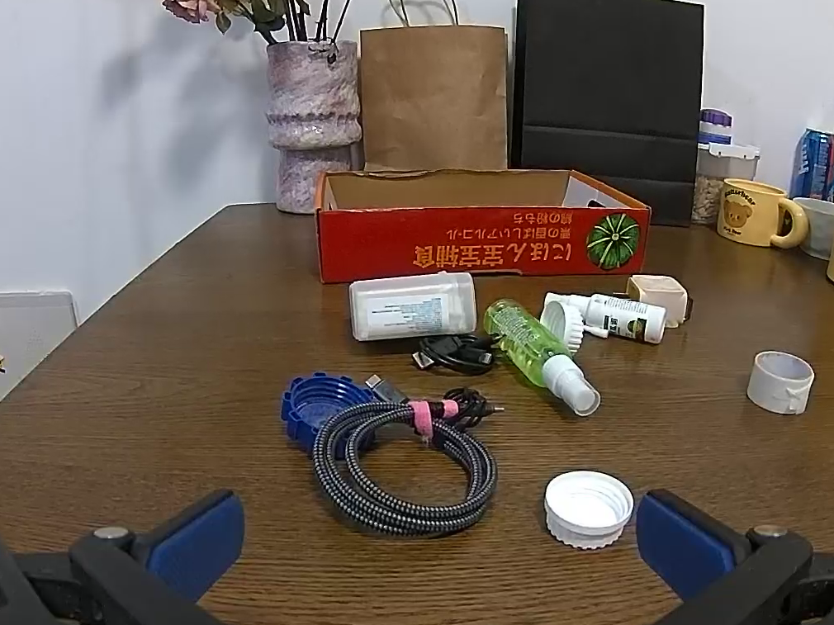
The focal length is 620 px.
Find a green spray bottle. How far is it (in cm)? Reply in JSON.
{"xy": [533, 350], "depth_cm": 39.5}
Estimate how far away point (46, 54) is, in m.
0.810
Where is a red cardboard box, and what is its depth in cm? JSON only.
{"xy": [483, 255], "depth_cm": 58.3}
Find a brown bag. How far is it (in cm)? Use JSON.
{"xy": [433, 98], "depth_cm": 81.5}
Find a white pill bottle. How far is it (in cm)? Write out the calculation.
Pixel: (413, 306)
Edges: (349, 312), (475, 301)
Apparent size = √((475 − 349)² + (312 − 301)²) = 126 px
Physical size ≈ 8.6 cm
Distance from the camera = focal length × physical size / apparent size = 620 × 8.6 / 126 = 42.3 cm
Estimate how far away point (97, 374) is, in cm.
40.1
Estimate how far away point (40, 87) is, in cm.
83.4
